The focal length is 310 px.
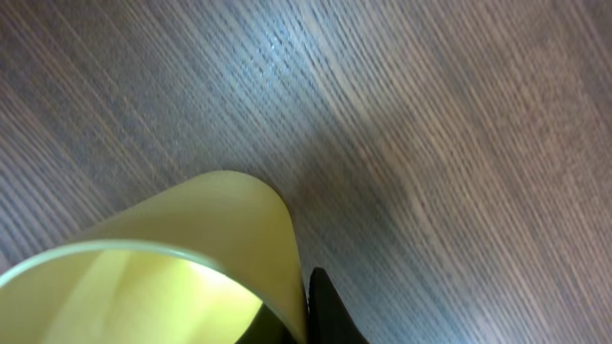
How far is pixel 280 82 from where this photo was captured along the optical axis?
138 millimetres

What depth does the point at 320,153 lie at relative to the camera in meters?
0.144

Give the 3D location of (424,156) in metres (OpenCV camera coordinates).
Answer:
(0.055, -0.008, 0.144)

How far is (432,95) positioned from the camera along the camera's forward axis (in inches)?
5.50

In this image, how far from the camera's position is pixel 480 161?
145 millimetres

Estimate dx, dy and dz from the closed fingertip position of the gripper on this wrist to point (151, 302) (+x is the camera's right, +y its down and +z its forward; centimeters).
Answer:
(-5.3, 1.2, 1.2)

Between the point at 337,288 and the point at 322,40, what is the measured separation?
117mm

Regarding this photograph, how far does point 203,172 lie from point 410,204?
99mm

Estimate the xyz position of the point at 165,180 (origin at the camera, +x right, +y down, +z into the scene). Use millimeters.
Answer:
(-66, 3, 145)

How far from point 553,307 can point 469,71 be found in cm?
12.8

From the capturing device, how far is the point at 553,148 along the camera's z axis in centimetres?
14.4

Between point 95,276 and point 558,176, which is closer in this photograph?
point 95,276

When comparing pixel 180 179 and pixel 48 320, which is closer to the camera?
pixel 48 320

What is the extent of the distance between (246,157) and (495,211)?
122 millimetres

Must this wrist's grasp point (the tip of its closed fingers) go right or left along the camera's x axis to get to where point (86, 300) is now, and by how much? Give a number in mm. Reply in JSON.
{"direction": "left", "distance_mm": 61}

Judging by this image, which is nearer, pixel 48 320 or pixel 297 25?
pixel 48 320

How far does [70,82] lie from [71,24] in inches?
0.98

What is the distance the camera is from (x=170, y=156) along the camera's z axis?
0.143m

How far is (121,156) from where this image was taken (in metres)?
0.143

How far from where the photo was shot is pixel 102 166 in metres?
0.144

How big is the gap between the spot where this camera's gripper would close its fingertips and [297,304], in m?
0.022

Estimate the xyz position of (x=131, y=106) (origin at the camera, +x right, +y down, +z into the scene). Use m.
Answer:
(-0.079, -0.030, 0.140)

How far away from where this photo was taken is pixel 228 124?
0.141 m

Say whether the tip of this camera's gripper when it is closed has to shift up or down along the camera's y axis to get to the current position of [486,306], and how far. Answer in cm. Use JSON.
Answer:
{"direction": "down", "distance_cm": 3.4}

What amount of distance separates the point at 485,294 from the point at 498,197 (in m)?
0.051
